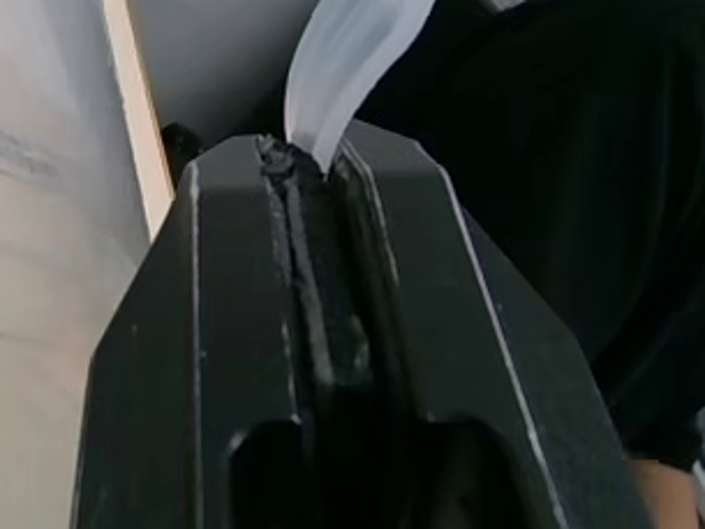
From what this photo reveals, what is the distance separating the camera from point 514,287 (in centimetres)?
6.9

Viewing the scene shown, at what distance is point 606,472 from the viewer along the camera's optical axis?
6.6 centimetres

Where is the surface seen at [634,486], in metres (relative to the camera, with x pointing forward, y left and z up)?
(0.068, -0.019, -0.015)

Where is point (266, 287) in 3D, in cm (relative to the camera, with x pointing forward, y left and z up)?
(6.4, 0.6, -0.2)

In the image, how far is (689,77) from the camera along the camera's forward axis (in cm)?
74.8

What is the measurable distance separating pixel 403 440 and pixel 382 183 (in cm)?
2.1

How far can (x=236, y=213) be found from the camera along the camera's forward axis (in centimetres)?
6.9

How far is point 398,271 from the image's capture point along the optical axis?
6.6 cm

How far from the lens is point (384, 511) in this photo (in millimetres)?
65

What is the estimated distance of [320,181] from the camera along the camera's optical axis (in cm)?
7.6

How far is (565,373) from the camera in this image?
0.07 metres

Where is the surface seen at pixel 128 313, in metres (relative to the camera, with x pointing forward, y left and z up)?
(0.063, 0.016, -0.003)

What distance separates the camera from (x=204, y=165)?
7.6 cm
